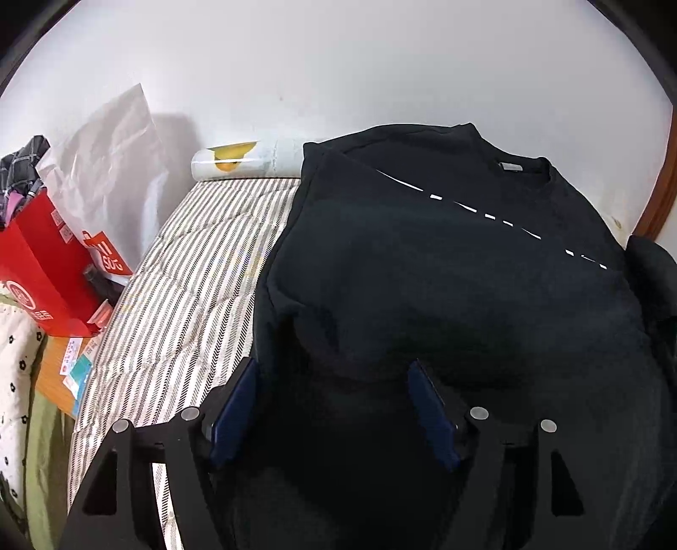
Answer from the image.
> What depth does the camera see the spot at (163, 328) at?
16.1 centimetres
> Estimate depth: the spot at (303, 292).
15.2 centimetres
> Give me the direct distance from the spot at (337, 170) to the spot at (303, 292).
15.4 centimetres
